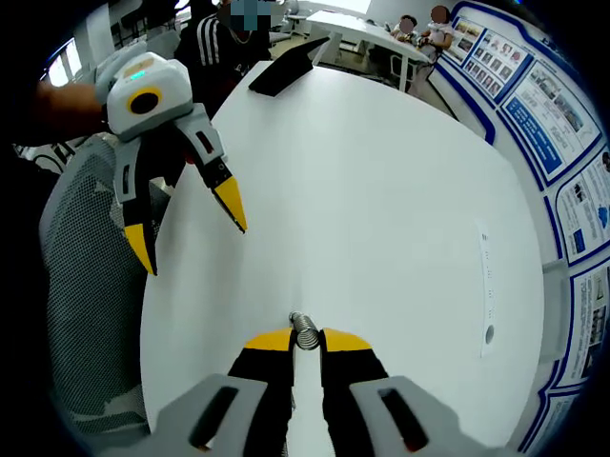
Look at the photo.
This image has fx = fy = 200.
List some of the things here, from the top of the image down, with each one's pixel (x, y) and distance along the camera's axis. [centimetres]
black plastic stand: [294, 63]; 35.9 cm
white table: [374, 214]; 28.0 cm

